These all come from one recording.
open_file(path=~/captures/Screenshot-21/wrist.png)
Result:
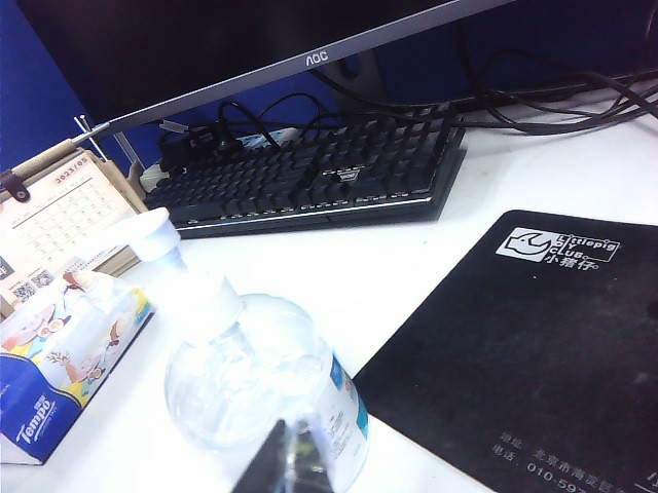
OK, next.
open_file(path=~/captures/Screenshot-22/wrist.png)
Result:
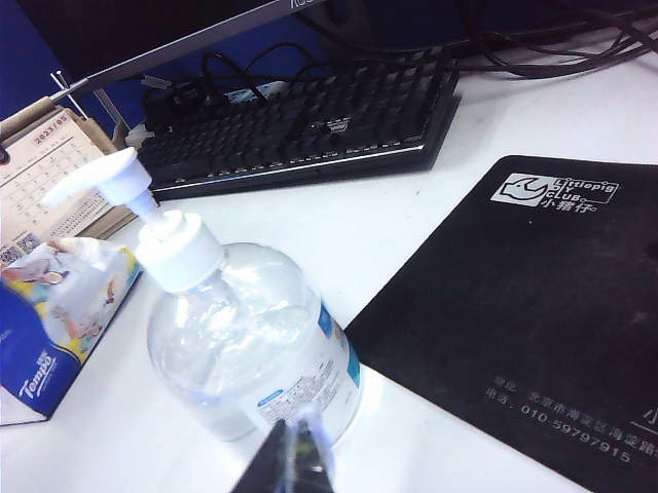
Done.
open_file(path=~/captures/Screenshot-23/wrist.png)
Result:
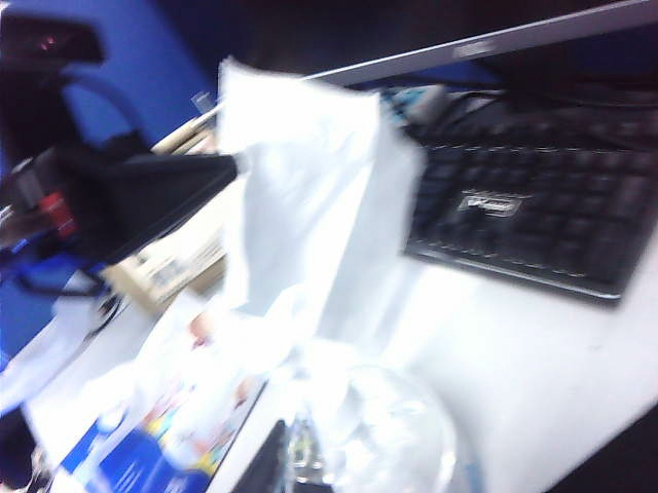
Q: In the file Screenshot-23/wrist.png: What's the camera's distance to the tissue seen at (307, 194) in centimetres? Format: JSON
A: {"result_cm": 23.9}
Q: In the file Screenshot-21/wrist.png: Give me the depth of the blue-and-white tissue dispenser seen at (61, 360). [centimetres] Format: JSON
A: {"result_cm": 35.2}
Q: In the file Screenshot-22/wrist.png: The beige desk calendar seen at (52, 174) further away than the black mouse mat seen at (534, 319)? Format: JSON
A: {"result": true}
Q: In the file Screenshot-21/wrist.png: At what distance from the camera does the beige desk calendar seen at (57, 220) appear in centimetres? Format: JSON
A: {"result_cm": 52.2}
